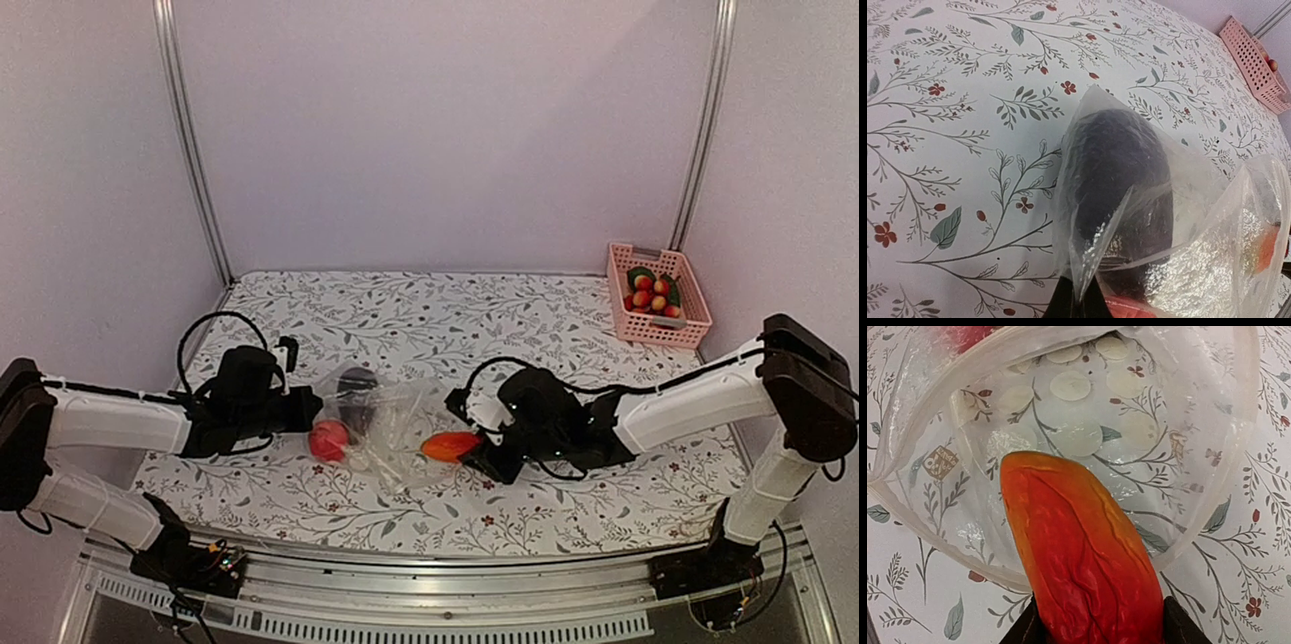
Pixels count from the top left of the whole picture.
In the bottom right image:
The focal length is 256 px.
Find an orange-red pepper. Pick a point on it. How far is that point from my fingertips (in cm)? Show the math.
Where the fingertips would meet: pixel (1104, 609), depth ≈ 9.3 cm
Orange-red pepper: pixel (1086, 556), depth ≈ 8.0 cm
Forward = object depth − fingertip depth = 8.0 − 9.3 = -1.3 cm
Right of the fingertips ≈ -0.6 cm
Down from the fingertips ≈ -2.7 cm
Total distance = √(forward² + right² + down²) = √((-1.3)² + (-0.6)² + (-2.7)²) = 3.1 cm
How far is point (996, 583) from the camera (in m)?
0.130
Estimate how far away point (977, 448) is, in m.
0.159
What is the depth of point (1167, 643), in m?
0.076
